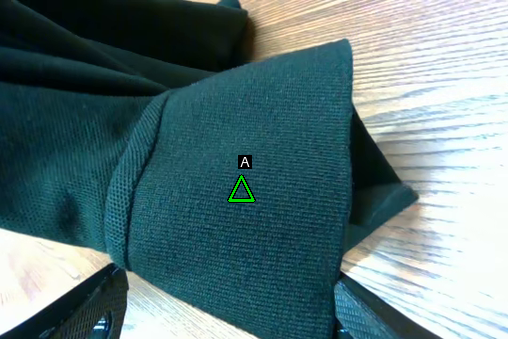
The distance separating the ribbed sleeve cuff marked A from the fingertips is 3 cm.
